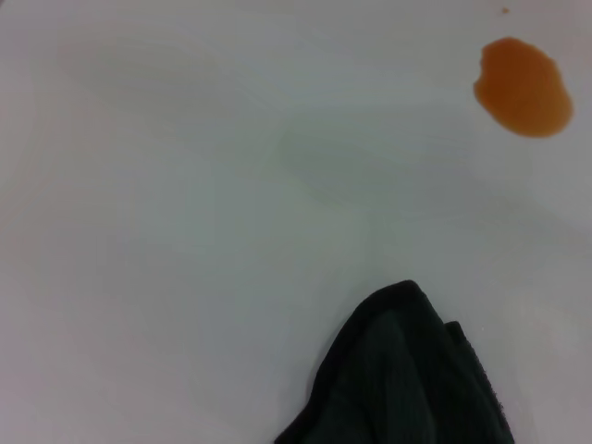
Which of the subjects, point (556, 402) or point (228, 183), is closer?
point (556, 402)

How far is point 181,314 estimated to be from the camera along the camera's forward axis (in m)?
0.258

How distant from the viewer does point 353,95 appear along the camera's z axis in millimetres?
319

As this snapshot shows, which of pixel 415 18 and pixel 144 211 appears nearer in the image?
pixel 144 211

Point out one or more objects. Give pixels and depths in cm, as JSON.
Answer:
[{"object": "table", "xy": [231, 231], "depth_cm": 27.8}]

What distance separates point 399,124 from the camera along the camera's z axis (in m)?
0.307

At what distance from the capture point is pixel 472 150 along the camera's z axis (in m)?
0.296

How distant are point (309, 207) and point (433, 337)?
3.46 inches

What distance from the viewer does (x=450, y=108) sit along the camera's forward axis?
311 millimetres

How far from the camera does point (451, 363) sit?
0.230m

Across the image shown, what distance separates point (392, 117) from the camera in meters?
0.310

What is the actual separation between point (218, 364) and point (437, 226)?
0.123 meters

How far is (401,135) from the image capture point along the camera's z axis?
30.3cm

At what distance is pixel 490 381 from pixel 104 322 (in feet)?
0.559

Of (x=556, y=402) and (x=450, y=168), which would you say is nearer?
(x=556, y=402)

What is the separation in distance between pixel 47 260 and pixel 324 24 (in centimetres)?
21.1

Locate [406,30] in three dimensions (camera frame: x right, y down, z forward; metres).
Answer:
(0.071, -0.118, 0.344)

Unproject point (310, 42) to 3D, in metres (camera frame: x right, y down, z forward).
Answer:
(0.012, -0.111, 0.343)
